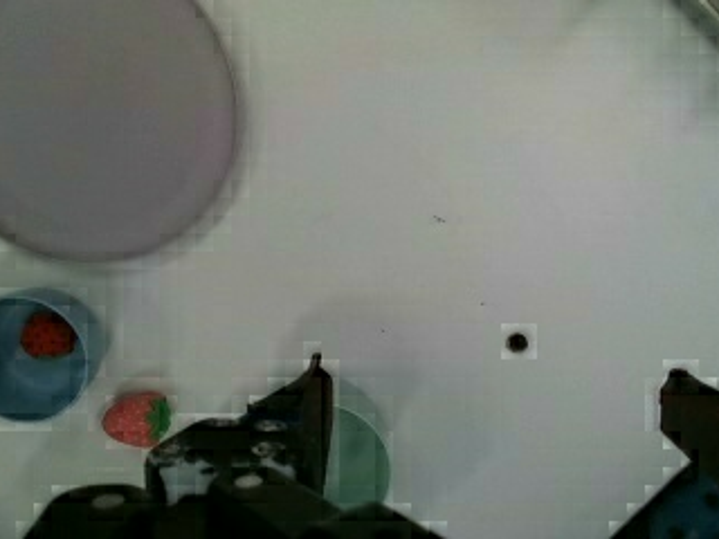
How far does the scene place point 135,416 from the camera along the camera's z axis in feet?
1.773

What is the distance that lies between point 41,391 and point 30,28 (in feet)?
0.921

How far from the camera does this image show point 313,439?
0.123 metres

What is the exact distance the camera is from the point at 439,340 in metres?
0.567

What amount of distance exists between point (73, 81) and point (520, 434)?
1.461 feet

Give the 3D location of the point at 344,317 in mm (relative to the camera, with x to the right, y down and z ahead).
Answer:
(-12, 40, 568)

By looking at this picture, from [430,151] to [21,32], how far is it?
0.329 meters

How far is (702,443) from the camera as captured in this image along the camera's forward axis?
0.498 ft

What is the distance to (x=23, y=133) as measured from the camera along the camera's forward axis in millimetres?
537

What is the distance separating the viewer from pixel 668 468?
549 mm

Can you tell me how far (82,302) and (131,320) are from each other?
0.042 m

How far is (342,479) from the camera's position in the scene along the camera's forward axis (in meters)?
0.552

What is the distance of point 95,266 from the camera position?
0.571 meters

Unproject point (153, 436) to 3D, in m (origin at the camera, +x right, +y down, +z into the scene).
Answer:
(-0.161, 0.131, 0.543)

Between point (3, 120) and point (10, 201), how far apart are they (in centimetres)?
6.3

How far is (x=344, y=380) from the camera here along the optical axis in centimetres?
56.3

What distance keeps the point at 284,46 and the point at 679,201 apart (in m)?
0.348

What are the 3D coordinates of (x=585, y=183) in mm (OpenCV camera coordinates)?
(187, -72, 573)
